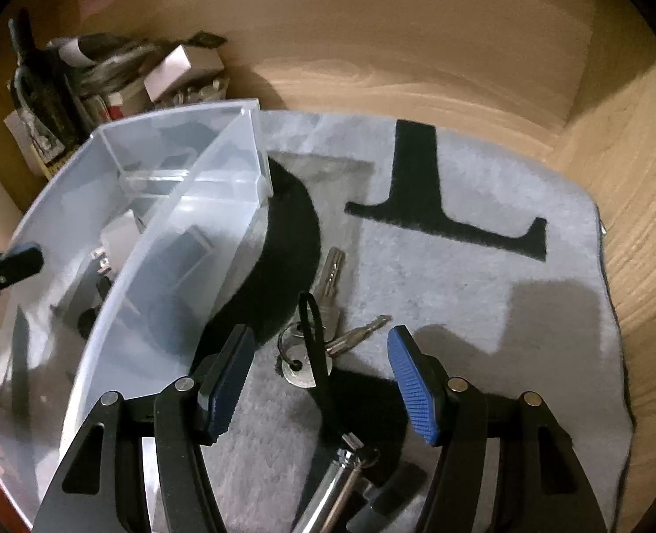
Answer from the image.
farther target (the surface at (516, 404), the surface at (458, 319)):
The surface at (458, 319)
the surface at (369, 349) distance to camera:
0.133 m
measured depth of the surface at (146, 219):
0.184 m
the surface at (516, 404) distance from the surface at (146, 219):
0.256 m
straight-line distance the surface at (528, 303) to the surface at (310, 310):
0.143 m
depth to the surface at (528, 303):
0.142 m
true distance the surface at (458, 319) to the surface at (369, 349):
0.055 m
